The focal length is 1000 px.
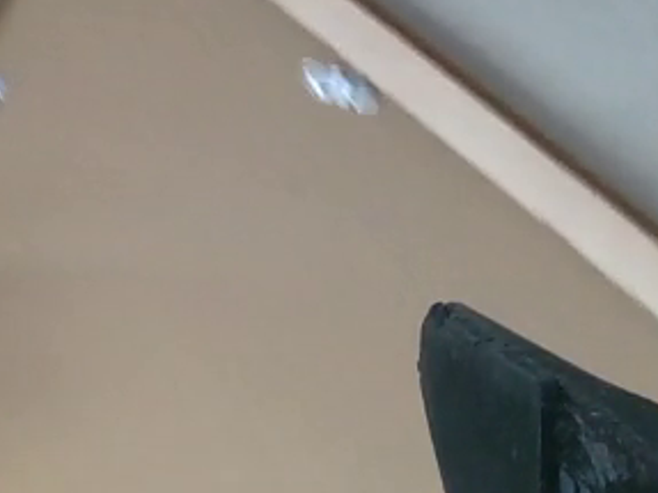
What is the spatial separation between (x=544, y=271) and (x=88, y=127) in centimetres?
16.5

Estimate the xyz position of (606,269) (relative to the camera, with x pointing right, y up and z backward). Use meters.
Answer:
(0.074, -0.006, -0.292)

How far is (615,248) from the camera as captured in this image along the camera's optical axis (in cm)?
29.0

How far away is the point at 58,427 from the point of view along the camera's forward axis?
38.0 centimetres

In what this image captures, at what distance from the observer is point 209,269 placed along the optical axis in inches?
13.52

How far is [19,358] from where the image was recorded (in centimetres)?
38.4

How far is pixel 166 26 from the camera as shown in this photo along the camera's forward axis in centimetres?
33.6

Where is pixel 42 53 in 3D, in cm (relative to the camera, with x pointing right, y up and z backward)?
(-10.7, 7.2, -35.8)

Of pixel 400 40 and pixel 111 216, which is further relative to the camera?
pixel 111 216

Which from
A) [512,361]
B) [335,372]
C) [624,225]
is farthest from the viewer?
[335,372]

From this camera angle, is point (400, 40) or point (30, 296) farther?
point (30, 296)

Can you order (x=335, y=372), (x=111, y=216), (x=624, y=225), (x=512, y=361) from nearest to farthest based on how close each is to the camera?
(x=512, y=361) < (x=624, y=225) < (x=335, y=372) < (x=111, y=216)

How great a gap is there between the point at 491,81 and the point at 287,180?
0.071 m

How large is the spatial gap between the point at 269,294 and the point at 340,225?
35 millimetres

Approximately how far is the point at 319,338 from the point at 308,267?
0.077ft

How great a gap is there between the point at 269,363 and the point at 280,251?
39 mm

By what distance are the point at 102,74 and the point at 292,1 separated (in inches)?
3.12

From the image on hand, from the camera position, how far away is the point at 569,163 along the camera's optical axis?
29.2cm

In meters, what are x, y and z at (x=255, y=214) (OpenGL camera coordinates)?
(-0.025, 0.011, -0.333)

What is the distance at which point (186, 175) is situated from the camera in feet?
1.121

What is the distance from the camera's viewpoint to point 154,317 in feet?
1.166

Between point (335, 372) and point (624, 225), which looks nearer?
point (624, 225)

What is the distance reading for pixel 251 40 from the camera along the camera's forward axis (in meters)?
0.324
